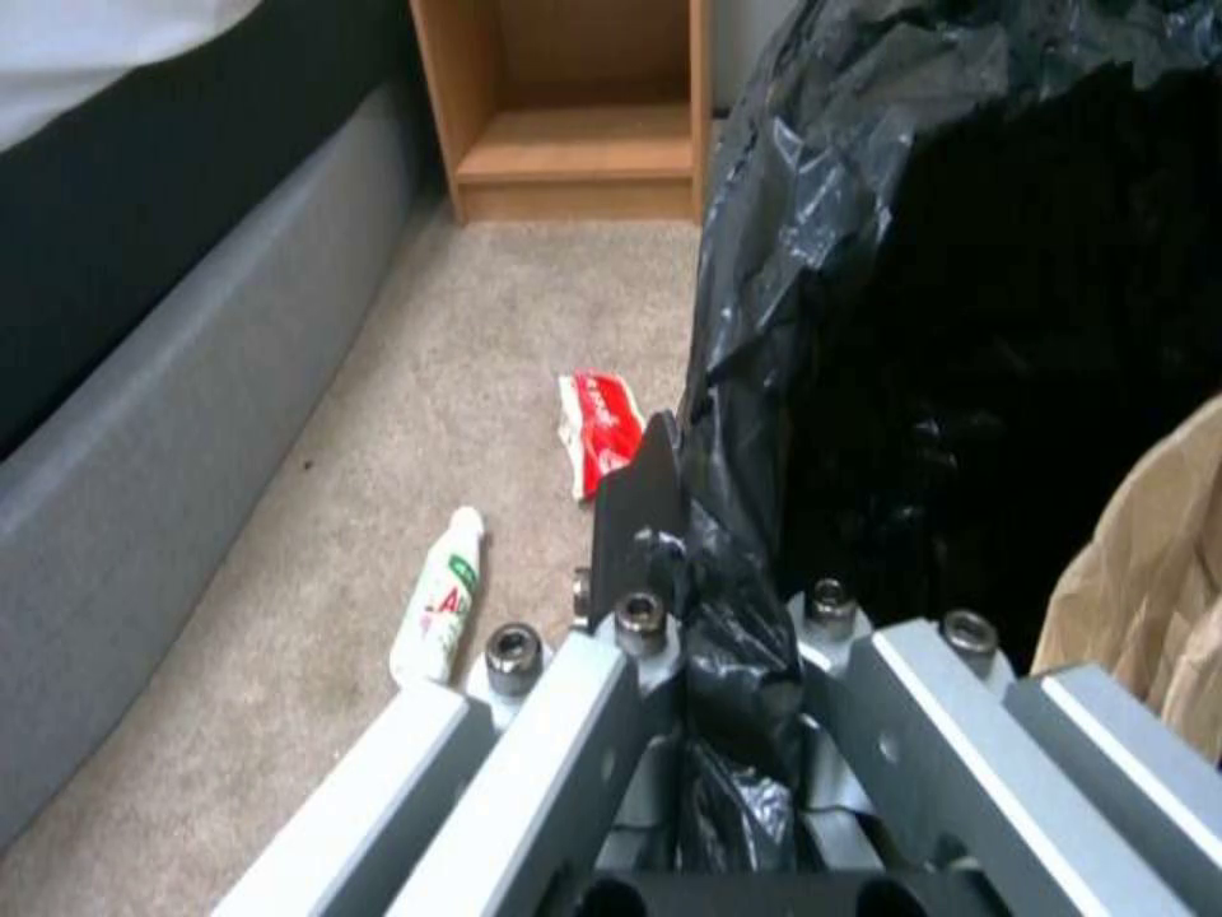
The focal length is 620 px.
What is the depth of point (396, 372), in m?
0.772
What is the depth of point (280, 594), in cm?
58.5
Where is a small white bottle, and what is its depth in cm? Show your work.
Location: (434, 619)
Edges: (414, 589), (470, 607)
Span in the image = sqrt((470 - 414)^2 + (607 - 589)^2) = 59 px
Actual span ≈ 4.7 cm
Distance from the camera = focal length * actual span / span in the image = 620 * 4.7 / 59 = 49.4 cm
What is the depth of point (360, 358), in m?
0.796
